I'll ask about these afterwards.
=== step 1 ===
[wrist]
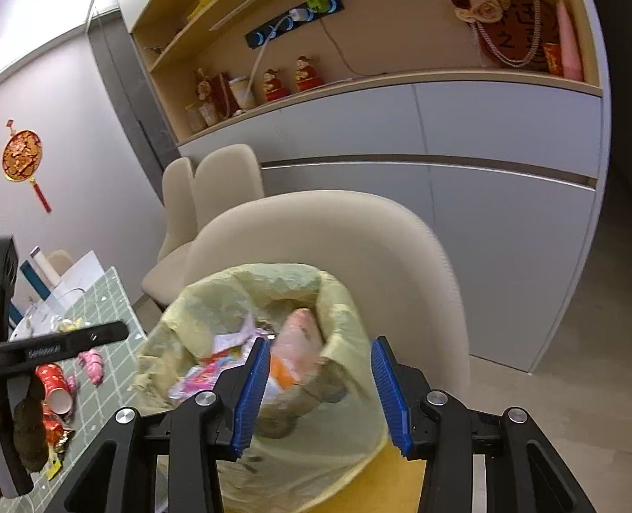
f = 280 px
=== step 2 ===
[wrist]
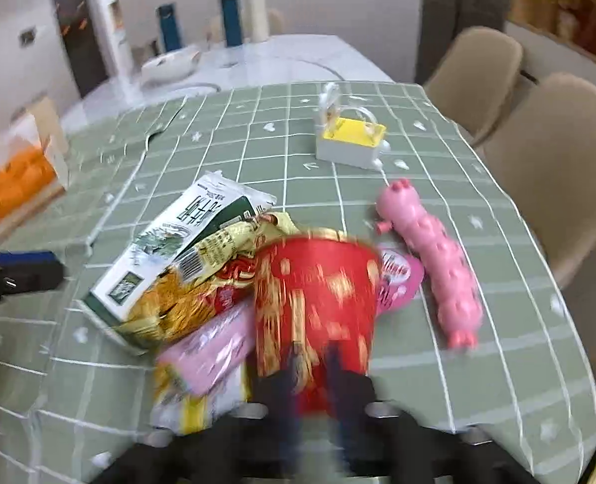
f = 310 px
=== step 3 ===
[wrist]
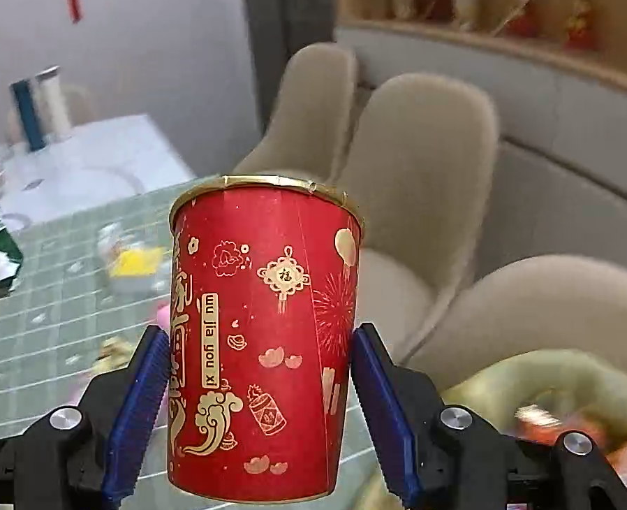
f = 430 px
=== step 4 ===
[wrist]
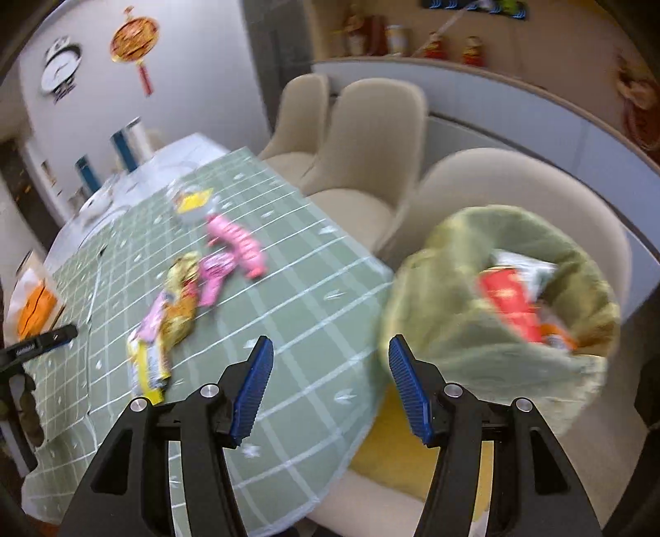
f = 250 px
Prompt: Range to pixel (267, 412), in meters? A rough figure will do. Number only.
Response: 0.20

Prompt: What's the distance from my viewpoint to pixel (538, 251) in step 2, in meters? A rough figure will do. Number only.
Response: 0.23

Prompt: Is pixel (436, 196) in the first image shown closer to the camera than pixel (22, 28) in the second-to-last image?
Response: yes

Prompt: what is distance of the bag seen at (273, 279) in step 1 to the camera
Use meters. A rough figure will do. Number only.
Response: 0.29

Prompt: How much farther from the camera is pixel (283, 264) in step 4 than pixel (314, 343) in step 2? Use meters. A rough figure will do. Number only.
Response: 0.18

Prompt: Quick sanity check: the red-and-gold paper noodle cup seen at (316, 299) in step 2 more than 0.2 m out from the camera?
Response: no

